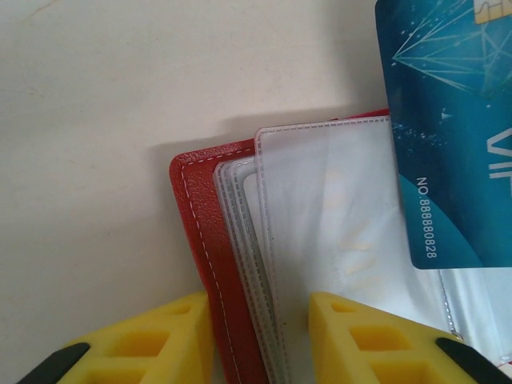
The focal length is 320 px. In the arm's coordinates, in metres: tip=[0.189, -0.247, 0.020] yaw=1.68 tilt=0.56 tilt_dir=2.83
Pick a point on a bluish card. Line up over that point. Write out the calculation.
Bluish card: at (446, 63)
Spot straight below the gripper: (261, 308)
Error right in the picture ≈ 0.045 m
Error up in the picture ≈ 0.067 m
Picture right, in the arm's axes = (cos(yaw), sin(yaw)) = (cos(1.68), sin(1.68)) = (-0.109, 0.994)
Picture up, in the arm's axes = (-sin(yaw), cos(yaw)) = (-0.994, -0.109)
Move = error right · picture right + error up · picture up = 0.045 · (-0.109, 0.994) + 0.067 · (-0.994, -0.109) = (-0.072, 0.037) m
Goal = tip + move = (0.189, -0.247) + (-0.072, 0.037) = (0.117, -0.210) m
Length of the move = √((-0.072)² + 0.037²) = 0.081 m
Lined up before the move (within 0.02 m)? 0.081 ≥ 0.02, so no
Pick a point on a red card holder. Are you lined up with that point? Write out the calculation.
Red card holder: at (190, 171)
Spot straight below the gripper: (261, 308)
Error right in the picture ≈ -0.020 m
Error up in the picture ≈ 0.039 m
Picture right, in the arm's axes = (cos(yaw), sin(yaw)) = (cos(1.68), sin(1.68)) = (-0.109, 0.994)
Picture up, in the arm's axes = (-sin(yaw), cos(yaw)) = (-0.994, -0.109)
Move = error right · picture right + error up · picture up = -0.020 · (-0.109, 0.994) + 0.039 · (-0.994, -0.109) = (-0.037, -0.024) m
Goal = tip + move = (0.189, -0.247) + (-0.037, -0.024) = (0.152, -0.271) m
Length of the move = √((-0.037)² + (-0.024)²) = 0.044 m
Lined up (within 0.02 m)? 0.044 ≥ 0.02, so no
